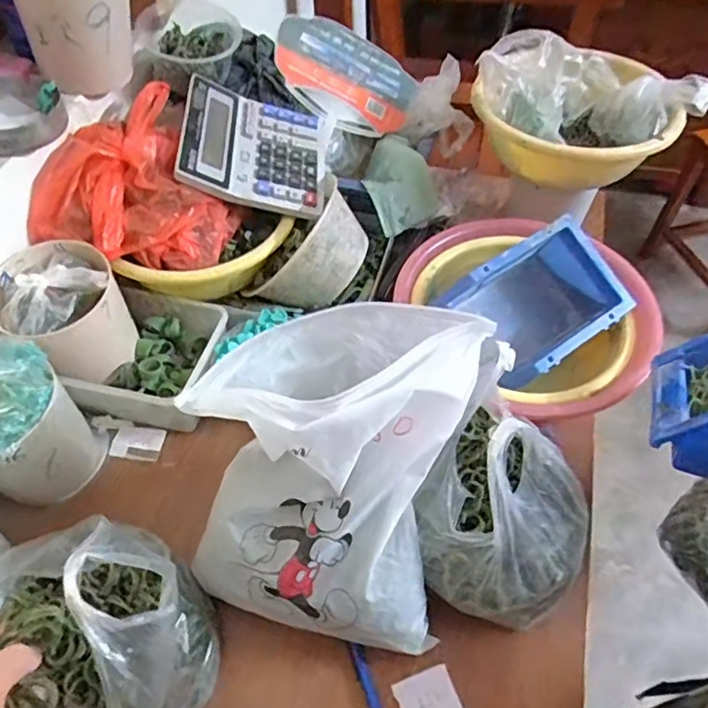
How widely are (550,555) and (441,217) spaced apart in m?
0.466

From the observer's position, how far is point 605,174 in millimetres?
639

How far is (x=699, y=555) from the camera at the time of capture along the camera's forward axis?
56.8 cm

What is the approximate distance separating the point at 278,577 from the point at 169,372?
0.278 m

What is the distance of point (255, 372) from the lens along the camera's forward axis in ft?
1.461

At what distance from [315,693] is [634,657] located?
3.442 ft

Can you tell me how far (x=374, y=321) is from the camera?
1.424 feet

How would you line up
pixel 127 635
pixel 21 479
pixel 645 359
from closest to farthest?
pixel 127 635 < pixel 21 479 < pixel 645 359

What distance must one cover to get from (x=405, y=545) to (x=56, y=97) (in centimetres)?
54.4

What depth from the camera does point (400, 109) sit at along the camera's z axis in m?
0.780

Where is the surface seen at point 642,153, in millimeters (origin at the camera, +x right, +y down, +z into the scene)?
(305, -211, 612)

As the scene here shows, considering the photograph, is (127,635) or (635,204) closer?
(127,635)

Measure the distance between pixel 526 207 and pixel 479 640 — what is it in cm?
67.8

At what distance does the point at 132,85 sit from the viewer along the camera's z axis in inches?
28.51

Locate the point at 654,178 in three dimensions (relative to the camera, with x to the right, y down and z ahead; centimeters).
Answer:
(95.3, -55.7, 183.8)

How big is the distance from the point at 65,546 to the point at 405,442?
298 millimetres

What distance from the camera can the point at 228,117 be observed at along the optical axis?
26.24 inches

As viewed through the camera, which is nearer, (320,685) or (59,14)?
(320,685)

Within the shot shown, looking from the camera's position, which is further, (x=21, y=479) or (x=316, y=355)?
(x=21, y=479)

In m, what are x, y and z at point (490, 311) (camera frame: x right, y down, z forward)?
(0.155, -0.048, 0.655)

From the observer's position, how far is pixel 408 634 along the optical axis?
451 millimetres

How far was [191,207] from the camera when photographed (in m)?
0.602

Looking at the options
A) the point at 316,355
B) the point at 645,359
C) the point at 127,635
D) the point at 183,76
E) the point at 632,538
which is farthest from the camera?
the point at 632,538
